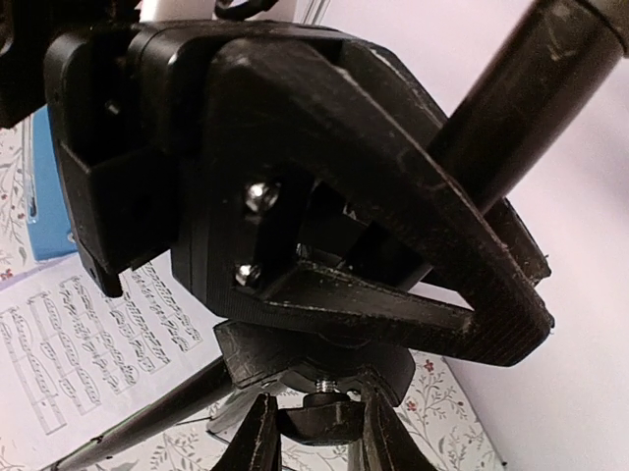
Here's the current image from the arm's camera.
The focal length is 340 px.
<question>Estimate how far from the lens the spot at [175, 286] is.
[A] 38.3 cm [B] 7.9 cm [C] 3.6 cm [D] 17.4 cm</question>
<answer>[A]</answer>
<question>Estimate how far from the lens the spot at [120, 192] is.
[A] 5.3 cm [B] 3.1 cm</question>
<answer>[A]</answer>
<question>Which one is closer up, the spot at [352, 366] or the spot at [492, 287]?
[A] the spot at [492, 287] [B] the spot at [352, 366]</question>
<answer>[A]</answer>
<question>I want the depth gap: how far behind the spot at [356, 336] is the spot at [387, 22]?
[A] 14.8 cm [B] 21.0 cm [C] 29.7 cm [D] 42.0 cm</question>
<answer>[D]</answer>
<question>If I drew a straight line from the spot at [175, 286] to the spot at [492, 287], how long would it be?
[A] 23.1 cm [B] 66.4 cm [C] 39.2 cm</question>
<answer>[C]</answer>
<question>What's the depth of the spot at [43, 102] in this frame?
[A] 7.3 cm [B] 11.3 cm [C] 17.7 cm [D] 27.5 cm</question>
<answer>[B]</answer>
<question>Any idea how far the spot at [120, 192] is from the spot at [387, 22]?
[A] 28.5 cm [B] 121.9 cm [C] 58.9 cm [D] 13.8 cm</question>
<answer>[C]</answer>
